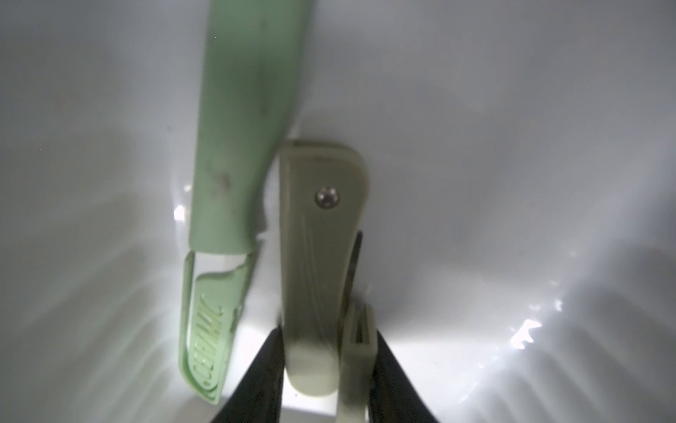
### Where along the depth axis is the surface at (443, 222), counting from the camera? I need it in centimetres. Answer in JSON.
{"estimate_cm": 7.2}

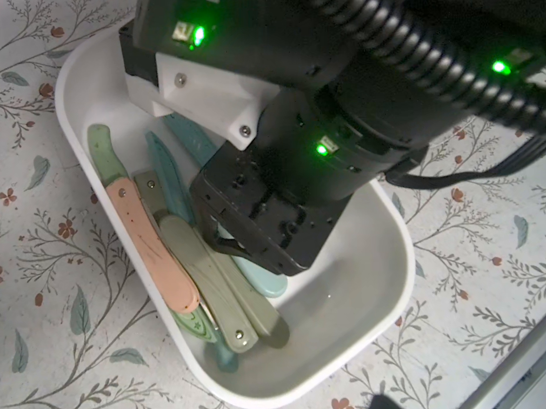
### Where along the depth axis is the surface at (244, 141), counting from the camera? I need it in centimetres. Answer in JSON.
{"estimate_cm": 20.5}

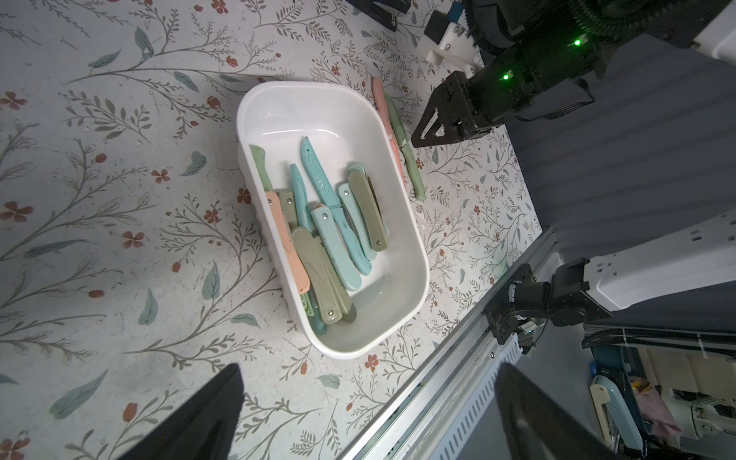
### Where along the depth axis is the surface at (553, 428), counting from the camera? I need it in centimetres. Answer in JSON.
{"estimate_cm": 6.7}

